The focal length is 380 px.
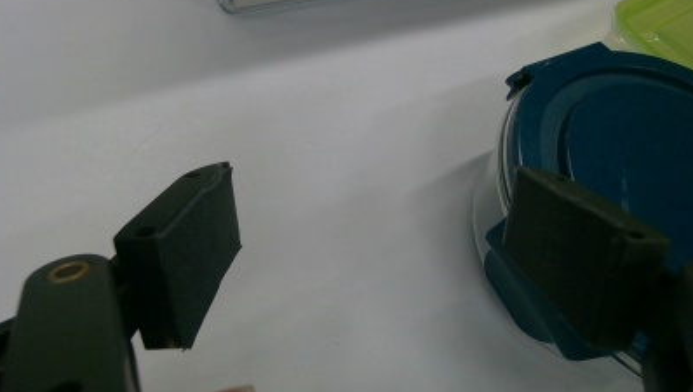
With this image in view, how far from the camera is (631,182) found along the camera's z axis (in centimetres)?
14.2

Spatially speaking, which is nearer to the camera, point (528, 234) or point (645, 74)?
point (528, 234)

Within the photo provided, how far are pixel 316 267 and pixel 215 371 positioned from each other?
0.06m

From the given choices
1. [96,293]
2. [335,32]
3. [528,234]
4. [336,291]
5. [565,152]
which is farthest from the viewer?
[335,32]

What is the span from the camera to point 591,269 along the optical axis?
78 millimetres

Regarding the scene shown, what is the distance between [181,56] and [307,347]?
0.561 ft

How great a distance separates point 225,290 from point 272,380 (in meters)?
0.04

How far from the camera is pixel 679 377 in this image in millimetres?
64

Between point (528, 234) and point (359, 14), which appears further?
point (359, 14)

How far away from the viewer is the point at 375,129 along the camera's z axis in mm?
215

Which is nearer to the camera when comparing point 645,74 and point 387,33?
point 645,74

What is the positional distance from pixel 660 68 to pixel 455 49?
119 millimetres

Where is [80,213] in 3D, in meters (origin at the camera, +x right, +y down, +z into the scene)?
(-0.116, 0.008, 0.164)

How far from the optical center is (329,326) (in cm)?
16.2

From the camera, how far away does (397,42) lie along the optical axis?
251mm

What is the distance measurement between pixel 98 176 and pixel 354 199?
0.394ft

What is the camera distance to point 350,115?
0.22 m

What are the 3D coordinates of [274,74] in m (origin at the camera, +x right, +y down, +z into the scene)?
(-0.042, -0.071, 0.220)

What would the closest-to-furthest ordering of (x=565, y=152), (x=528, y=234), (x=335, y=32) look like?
(x=528, y=234), (x=565, y=152), (x=335, y=32)

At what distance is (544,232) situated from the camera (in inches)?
3.59

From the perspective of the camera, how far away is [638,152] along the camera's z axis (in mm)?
151

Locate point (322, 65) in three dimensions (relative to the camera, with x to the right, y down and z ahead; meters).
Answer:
(-0.014, -0.080, 0.230)

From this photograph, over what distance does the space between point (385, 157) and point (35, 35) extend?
0.652ft
